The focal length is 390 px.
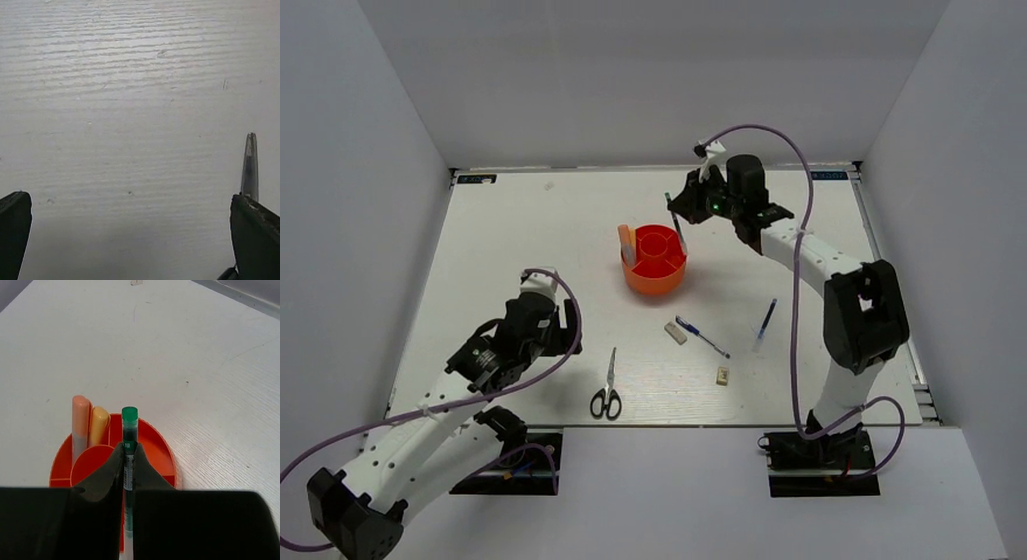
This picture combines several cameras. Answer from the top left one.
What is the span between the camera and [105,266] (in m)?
0.262

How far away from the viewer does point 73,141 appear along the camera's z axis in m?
0.259

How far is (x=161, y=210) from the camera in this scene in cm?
26.7

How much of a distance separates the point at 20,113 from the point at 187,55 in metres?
0.118

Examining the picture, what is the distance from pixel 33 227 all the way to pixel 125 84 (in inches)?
4.48

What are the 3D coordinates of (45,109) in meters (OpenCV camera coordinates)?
(-0.061, -0.020, 0.257)

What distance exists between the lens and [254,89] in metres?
0.274

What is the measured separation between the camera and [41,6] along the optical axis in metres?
0.256

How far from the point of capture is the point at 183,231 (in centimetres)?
26.8

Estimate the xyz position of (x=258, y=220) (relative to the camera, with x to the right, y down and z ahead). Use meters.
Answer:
(0.034, 0.023, 0.112)

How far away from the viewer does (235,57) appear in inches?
10.70

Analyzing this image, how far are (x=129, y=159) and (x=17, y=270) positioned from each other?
0.138 m

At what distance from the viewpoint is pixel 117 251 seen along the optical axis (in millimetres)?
263

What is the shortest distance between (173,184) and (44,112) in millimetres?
98

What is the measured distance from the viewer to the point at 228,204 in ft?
0.893

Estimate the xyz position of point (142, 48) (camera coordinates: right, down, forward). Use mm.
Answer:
(2, -61, 264)

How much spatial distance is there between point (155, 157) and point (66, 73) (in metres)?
0.081

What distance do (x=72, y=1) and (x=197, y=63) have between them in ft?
0.303
